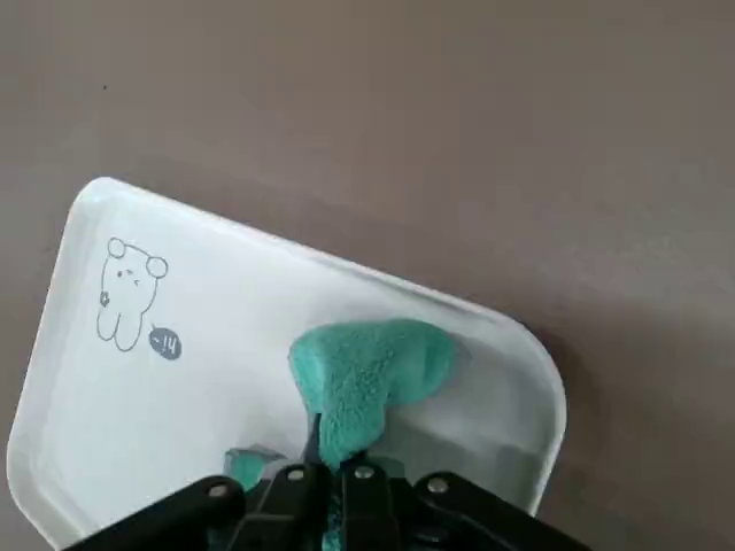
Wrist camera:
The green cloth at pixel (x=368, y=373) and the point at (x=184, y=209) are 16.8 cm apart.
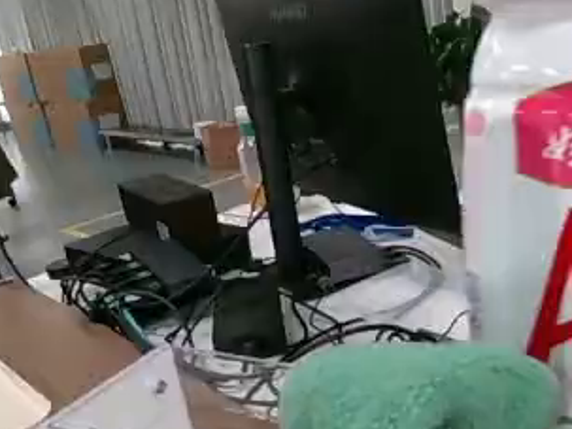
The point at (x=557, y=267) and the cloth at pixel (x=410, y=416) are 6.7 cm apart.
